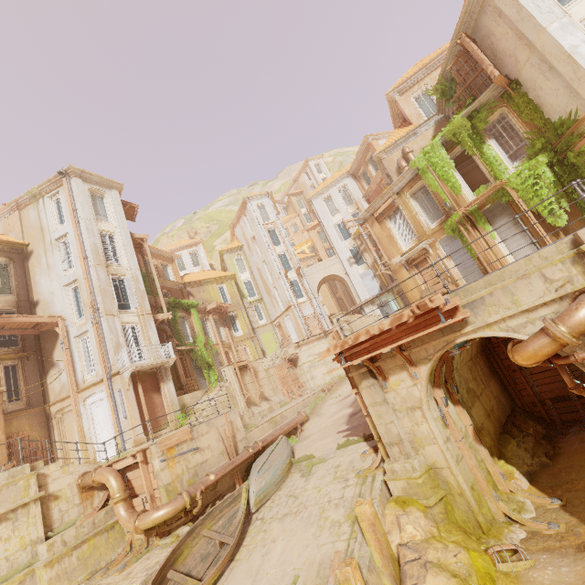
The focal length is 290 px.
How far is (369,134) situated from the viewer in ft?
106

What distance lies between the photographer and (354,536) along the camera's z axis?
7.92 m

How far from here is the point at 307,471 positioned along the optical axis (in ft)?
41.0

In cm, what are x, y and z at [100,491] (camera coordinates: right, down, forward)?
(-826, 854, 1256)

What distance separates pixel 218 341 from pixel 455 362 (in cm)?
2468

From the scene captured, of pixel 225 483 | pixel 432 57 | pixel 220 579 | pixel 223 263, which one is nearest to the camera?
pixel 220 579

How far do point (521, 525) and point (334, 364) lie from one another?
75.3ft

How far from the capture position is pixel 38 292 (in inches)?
821

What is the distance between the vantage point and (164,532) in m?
11.1

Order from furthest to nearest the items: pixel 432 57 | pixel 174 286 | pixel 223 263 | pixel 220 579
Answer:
pixel 223 263 > pixel 174 286 > pixel 432 57 > pixel 220 579

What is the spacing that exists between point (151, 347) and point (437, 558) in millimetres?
19184

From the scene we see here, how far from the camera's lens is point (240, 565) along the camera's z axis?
9.09m

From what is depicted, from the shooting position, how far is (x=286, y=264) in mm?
37438

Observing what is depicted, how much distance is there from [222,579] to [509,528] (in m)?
8.42

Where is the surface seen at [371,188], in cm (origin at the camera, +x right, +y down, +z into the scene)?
(943, -1237, 3488)

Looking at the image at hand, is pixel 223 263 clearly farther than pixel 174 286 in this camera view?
Yes

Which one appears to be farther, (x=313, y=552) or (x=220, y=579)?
(x=220, y=579)

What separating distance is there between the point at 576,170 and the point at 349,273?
24.0 metres

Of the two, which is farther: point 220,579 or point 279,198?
point 279,198

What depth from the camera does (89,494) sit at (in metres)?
12.3

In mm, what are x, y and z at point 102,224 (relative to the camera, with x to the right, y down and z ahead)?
(-14529, -5216, 22406)

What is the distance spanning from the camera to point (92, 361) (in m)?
19.0

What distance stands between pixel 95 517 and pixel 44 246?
19093mm
